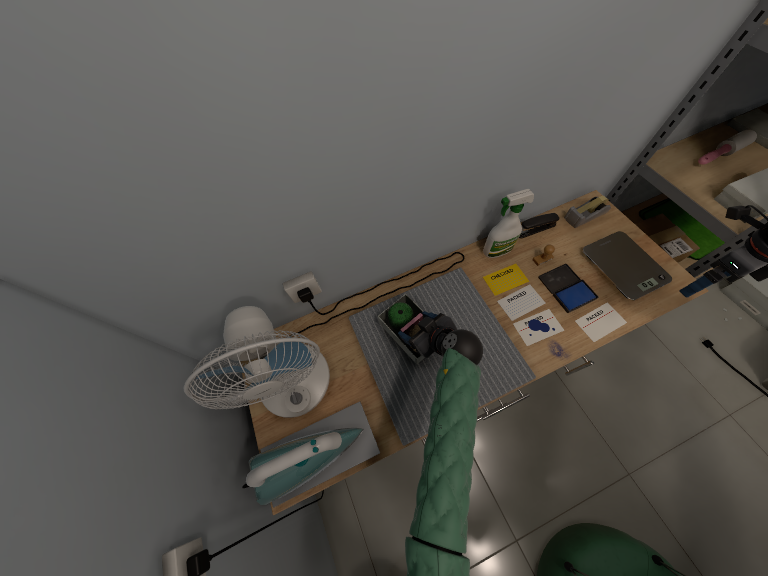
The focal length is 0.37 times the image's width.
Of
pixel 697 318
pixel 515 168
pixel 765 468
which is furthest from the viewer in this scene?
pixel 697 318

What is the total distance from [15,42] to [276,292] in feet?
1.954

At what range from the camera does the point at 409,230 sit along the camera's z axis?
86.3cm

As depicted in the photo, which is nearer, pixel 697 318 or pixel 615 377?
pixel 615 377

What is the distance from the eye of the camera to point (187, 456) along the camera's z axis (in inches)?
28.85

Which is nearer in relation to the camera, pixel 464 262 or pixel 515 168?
pixel 515 168

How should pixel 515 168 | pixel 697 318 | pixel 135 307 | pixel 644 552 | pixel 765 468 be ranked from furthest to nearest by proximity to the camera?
pixel 697 318 > pixel 765 468 > pixel 644 552 > pixel 515 168 > pixel 135 307

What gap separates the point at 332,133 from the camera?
529mm

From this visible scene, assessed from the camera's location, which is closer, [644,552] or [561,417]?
[644,552]

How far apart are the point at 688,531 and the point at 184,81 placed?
2198 mm

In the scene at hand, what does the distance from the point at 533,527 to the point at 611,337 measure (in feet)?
3.284

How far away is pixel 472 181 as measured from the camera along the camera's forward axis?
31.58 inches

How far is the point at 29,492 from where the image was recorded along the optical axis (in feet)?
1.360

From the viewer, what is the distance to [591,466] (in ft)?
4.643

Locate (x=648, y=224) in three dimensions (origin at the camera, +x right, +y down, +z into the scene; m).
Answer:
(1.126, -0.270, 1.297)

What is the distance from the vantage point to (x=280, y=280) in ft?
2.632

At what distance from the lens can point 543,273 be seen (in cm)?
100.3

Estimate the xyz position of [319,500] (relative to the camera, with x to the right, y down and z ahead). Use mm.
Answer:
(-303, 998, 1432)

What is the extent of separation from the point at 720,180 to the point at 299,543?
6.229 feet

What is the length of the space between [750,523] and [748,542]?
0.075 metres

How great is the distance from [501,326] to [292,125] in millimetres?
755

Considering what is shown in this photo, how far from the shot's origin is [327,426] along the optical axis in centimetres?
82.6

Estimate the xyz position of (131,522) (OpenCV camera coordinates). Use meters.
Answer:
(-0.442, 0.410, 0.533)
